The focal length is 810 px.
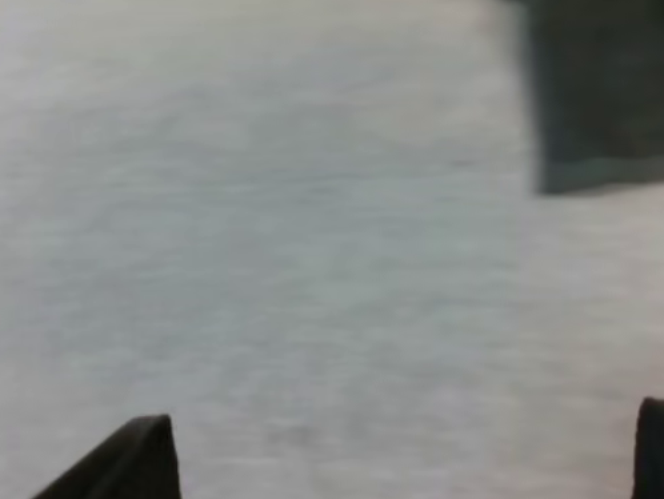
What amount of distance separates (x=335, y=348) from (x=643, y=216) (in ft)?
0.555

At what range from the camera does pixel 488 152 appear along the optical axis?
44.5 cm

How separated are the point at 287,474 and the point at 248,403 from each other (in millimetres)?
44

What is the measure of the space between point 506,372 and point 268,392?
0.124 m

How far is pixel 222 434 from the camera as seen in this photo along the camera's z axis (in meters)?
0.423

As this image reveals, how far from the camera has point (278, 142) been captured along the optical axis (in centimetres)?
49.1

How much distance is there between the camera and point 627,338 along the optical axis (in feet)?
1.249

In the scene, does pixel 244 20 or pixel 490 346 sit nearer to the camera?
pixel 490 346

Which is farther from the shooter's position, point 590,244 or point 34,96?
point 34,96

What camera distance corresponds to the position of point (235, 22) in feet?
1.779

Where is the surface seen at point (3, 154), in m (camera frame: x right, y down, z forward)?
(-0.218, -0.063, 0.555)

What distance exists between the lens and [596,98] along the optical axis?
431 mm

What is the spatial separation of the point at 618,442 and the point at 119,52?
15.87 inches

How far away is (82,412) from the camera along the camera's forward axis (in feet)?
1.487

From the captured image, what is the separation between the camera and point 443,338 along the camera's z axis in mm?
408

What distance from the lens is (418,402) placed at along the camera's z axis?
0.398 m

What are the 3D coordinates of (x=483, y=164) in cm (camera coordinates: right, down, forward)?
(8.2, -4.6, 44.3)

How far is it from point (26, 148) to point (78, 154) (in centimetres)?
4.2

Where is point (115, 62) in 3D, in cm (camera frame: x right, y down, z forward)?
(-14.5, -12.5, 56.0)

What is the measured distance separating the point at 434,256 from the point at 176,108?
0.204 meters

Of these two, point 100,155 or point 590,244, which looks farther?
point 100,155
